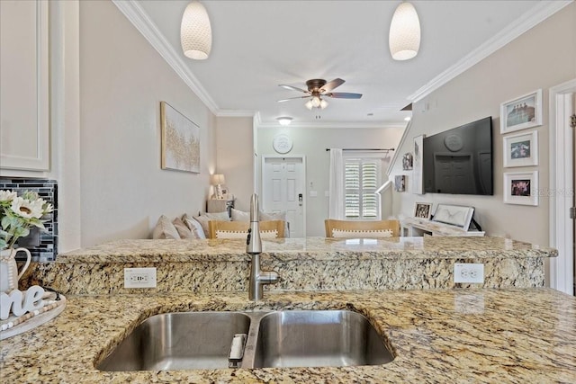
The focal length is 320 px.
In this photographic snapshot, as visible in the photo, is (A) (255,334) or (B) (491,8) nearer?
(A) (255,334)

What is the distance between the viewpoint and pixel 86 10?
6.20ft

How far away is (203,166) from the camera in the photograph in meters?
4.88

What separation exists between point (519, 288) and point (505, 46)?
280cm

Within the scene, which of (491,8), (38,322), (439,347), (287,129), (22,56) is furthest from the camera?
(287,129)

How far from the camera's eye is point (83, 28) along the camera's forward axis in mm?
1843

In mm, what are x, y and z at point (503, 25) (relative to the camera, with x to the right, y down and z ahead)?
(1924, -1486, 2828)

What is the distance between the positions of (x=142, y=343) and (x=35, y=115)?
943 mm

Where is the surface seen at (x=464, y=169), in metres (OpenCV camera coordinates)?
(2.04, -0.26, 3.65)

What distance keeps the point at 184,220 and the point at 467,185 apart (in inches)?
126

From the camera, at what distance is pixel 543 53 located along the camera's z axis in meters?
2.58

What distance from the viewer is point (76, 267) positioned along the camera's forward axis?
46.5 inches

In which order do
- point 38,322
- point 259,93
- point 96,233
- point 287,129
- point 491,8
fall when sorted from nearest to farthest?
point 38,322, point 96,233, point 491,8, point 259,93, point 287,129

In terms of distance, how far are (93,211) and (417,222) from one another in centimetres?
373

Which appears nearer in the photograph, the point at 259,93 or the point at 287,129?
the point at 259,93

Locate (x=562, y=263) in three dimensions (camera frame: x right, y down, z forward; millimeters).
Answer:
(2103, 544, 2424)

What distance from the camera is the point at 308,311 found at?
1.08 meters

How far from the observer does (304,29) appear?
9.26ft

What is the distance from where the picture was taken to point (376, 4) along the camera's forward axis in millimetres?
2439

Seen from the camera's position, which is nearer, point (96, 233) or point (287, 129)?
point (96, 233)

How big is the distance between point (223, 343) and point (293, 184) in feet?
19.3

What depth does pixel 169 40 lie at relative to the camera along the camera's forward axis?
9.77ft

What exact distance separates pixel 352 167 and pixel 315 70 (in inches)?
137
